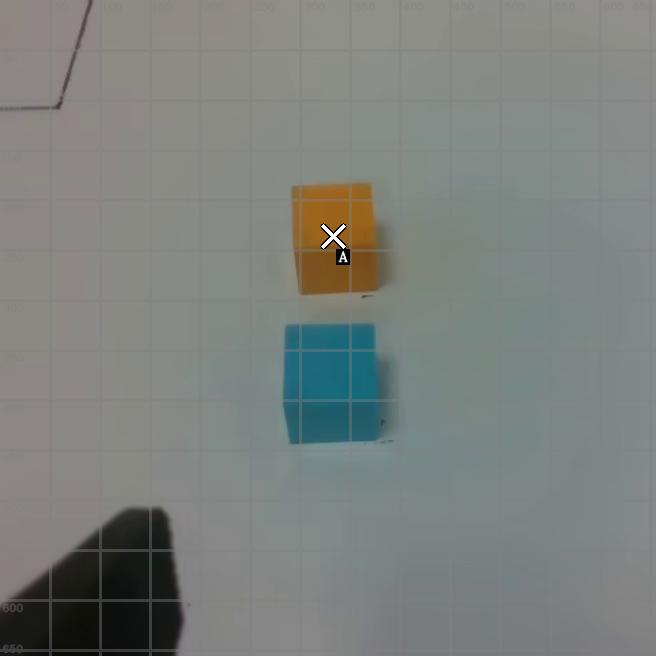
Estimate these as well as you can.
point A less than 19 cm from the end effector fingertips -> No
